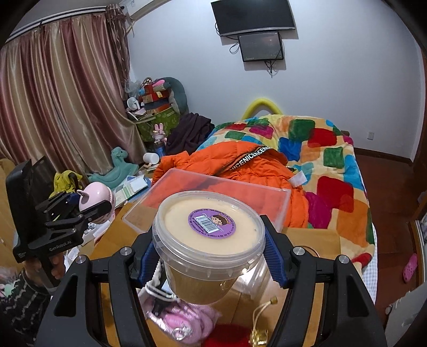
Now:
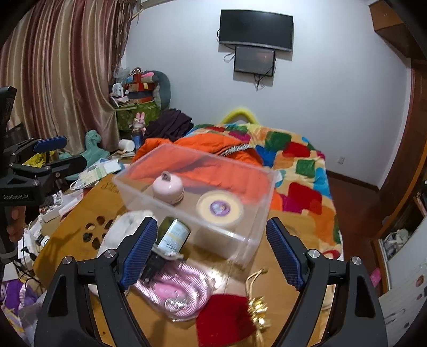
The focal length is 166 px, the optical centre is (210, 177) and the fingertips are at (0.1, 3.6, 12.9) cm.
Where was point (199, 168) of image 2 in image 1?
[213, 185]
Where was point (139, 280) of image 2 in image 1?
[151, 313]
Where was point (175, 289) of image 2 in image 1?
[182, 320]
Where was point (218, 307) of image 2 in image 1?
[221, 337]
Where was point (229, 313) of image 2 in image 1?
[231, 342]
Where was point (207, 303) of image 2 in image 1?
[211, 333]
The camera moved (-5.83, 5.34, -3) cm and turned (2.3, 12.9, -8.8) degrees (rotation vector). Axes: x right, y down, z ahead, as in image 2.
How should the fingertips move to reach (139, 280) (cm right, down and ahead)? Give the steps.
Match in image 1: (151, 313)
Lens distortion: too large to triangulate
Depth ~ 16.7 cm
Right of the camera ~ -9.1 cm
Down from the camera ~ 13.3 cm
Offset = (right, down, depth) - fingertips = (-9.1, 13.3, 16.7) - (0.1, 3.6, 12.9) = (-9.2, 9.7, 3.8) cm
Between the fingers? no
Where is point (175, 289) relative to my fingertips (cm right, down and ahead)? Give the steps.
Match in image 1: (182, 320)
Lens distortion: too large to triangulate
Depth ~ 16.9 cm
Right of the camera ~ -4.4 cm
Down from the camera ~ 14.0 cm
Offset = (right, down, depth) - fingertips = (-4.4, 14.0, 16.9) - (0.1, 3.6, 12.9) = (-4.5, 10.4, 4.0) cm
Between the fingers? no
